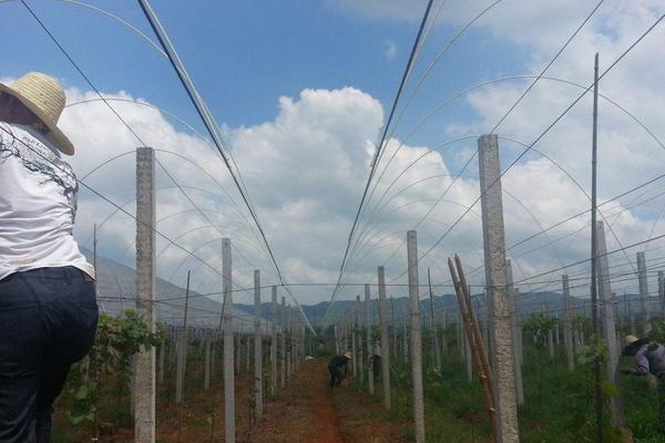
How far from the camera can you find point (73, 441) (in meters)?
10.1

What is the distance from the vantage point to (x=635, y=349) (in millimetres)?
9070

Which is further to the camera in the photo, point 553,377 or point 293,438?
point 553,377

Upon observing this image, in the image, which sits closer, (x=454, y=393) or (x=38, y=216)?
(x=38, y=216)

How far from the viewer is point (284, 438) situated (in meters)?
11.6

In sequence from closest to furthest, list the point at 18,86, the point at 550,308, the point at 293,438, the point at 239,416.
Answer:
the point at 18,86 → the point at 293,438 → the point at 239,416 → the point at 550,308

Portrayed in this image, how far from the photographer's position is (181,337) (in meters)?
15.4

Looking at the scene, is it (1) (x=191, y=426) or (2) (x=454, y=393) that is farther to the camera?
(2) (x=454, y=393)

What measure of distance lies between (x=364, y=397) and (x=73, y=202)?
16.7 metres

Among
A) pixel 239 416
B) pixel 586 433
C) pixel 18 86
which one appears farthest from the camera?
pixel 239 416

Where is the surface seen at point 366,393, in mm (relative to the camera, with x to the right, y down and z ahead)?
(926, 4720, 18906)

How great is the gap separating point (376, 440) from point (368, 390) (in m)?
8.91

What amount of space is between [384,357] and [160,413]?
4.86 m

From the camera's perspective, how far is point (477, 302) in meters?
12.5

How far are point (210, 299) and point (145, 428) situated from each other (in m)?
17.8

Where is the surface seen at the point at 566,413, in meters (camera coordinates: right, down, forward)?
(3.80, 3.12, 11.20)

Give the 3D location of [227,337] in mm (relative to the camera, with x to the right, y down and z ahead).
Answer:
(-1379, 1525, 9086)

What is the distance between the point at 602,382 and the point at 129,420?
9.86m

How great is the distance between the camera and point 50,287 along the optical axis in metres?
1.85

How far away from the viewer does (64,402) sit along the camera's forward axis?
588 cm

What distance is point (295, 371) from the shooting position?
104ft

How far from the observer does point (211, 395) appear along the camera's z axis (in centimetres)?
1797

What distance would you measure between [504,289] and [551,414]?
22.9ft
